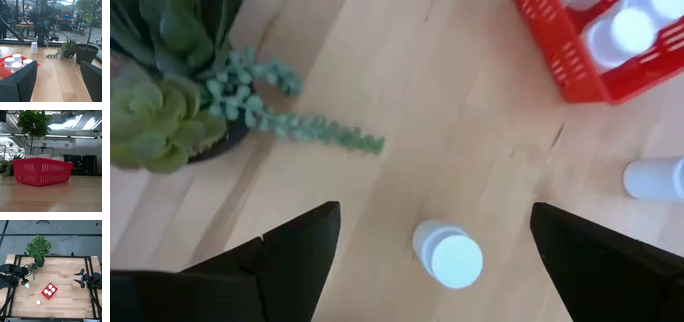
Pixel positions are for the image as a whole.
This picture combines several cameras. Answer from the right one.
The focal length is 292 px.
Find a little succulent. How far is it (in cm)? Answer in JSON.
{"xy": [165, 99], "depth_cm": 16.7}
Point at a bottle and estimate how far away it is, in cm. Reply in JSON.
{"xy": [448, 254], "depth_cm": 19.7}
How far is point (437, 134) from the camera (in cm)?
27.6
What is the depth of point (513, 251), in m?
0.277
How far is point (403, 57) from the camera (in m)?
0.278
